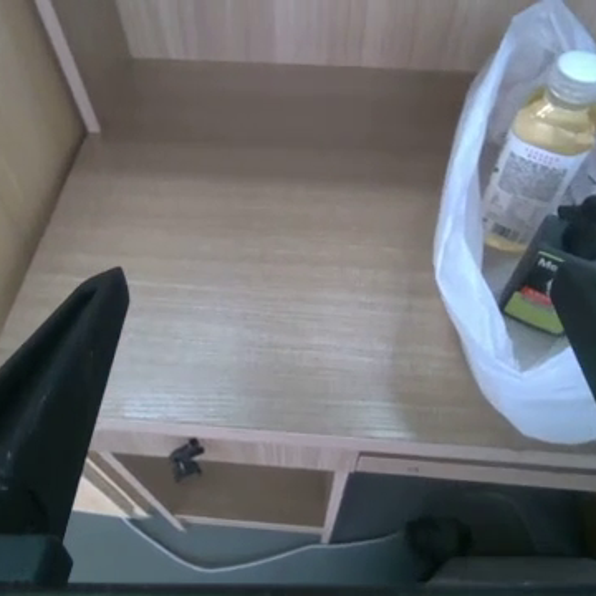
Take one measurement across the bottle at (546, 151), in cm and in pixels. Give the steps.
Real size ≈ 6.0 cm
Opposite edges: (511, 130), (576, 169)
Size in pixels = √((576 − 511)² + (169 − 130)²) = 76 px
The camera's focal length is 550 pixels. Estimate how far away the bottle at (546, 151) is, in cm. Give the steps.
Depth = focal length × real size ÷ size in pixels = 550 × 6.0 ÷ 76 = 43.4 cm
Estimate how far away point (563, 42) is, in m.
0.48
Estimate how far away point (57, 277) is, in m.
0.51
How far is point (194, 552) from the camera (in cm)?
105.1
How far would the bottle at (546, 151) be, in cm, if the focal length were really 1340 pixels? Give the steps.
Depth = focal length × real size ÷ size in pixels = 1340 × 6.0 ÷ 76 = 105.8 cm
